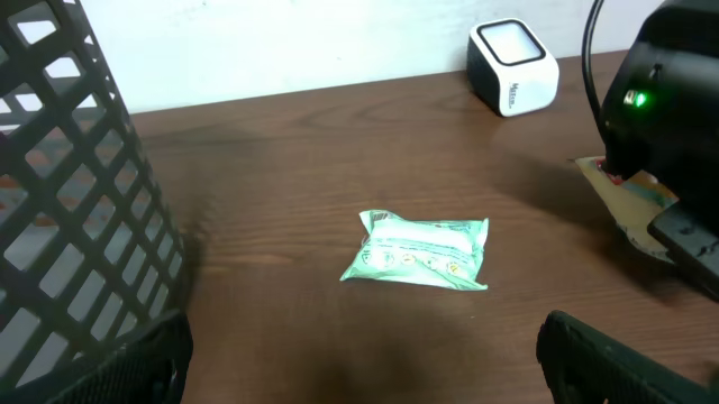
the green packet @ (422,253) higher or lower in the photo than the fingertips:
Higher
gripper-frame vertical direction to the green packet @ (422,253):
Down
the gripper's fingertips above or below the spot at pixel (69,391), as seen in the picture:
Above
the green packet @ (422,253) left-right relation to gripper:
Right
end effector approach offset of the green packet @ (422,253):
0.193 m
